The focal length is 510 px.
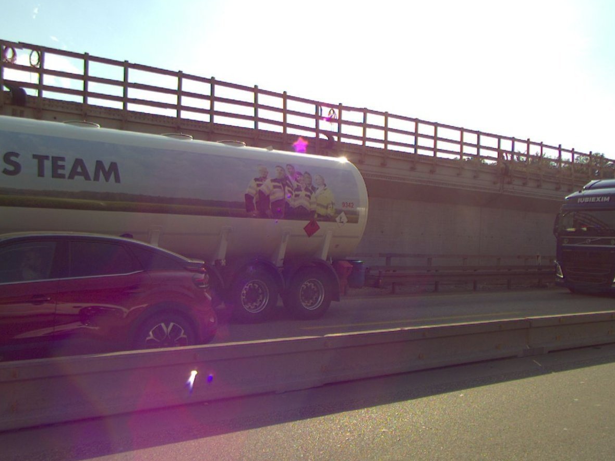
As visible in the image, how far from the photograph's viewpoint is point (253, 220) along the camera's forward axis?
9.63 metres

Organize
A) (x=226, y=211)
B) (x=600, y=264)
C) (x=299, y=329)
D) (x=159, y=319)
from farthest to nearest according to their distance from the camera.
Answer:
(x=600, y=264) → (x=226, y=211) → (x=299, y=329) → (x=159, y=319)

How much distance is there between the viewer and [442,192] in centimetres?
2314

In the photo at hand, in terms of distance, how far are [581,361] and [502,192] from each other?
62.4ft

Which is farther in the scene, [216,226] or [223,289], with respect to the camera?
[216,226]

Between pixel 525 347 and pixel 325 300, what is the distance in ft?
13.2

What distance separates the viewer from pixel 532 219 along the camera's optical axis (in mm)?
27737

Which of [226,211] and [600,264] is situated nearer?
[226,211]

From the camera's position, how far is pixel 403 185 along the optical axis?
70.5 feet

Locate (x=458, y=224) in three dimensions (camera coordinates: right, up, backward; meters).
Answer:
(6.89, 0.26, -24.36)

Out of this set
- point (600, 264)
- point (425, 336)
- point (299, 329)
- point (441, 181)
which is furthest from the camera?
point (441, 181)

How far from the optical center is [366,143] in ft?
65.1

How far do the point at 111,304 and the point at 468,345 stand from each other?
4.56 metres

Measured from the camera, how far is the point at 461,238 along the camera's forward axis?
80.3 feet

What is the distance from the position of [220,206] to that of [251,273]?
1.32m

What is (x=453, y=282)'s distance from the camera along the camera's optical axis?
20.0 metres

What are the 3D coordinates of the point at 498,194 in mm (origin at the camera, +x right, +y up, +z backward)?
(8868, 1607, -25032)

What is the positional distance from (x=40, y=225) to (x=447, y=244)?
19392 mm

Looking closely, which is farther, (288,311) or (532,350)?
(288,311)

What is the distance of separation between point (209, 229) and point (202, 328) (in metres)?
3.59

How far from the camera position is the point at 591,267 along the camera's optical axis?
18.1m

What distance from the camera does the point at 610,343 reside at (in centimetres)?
847

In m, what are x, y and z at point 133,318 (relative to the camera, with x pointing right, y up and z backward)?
(-1.86, -0.91, -5.33)
